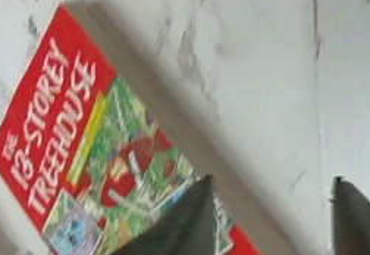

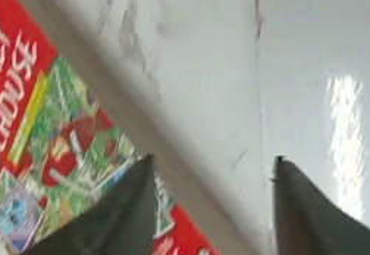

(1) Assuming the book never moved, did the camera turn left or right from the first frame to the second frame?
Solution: right
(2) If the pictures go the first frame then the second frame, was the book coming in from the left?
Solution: no
